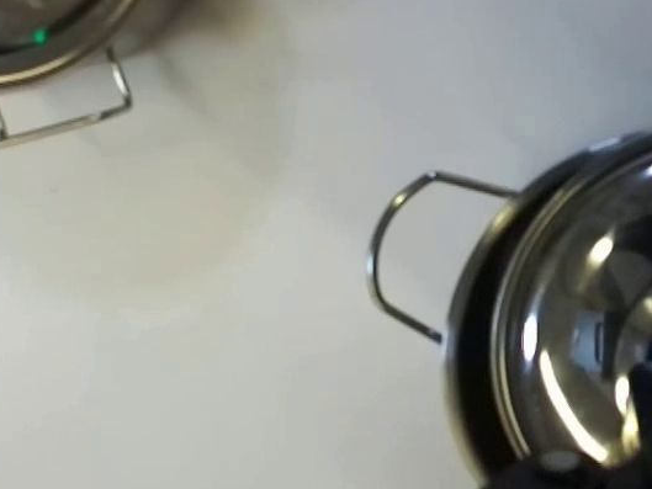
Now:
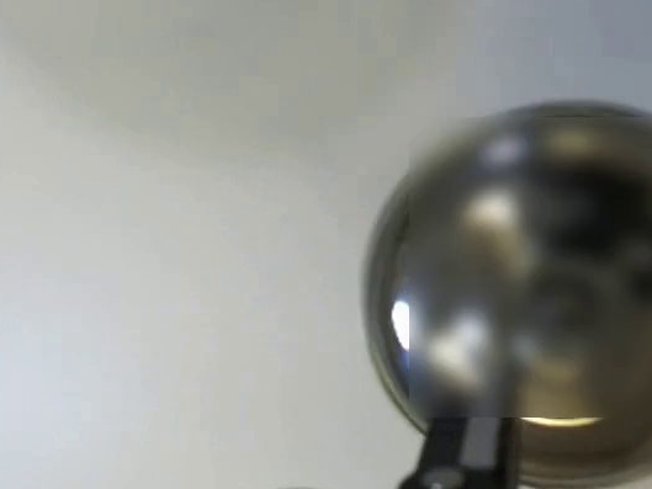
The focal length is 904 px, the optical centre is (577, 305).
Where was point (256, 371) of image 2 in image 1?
out of view
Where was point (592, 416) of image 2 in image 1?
out of view
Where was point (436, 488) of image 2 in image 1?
on the gripper
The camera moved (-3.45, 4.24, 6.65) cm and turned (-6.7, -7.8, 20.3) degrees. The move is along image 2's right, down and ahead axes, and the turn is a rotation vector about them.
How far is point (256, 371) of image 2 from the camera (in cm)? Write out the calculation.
Match in image 1: out of view, so can't triangulate
Estimated depth: about 21.6 cm
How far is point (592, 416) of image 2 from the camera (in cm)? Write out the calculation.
Match in image 1: out of view, so can't triangulate
Estimated depth: about 19.3 cm
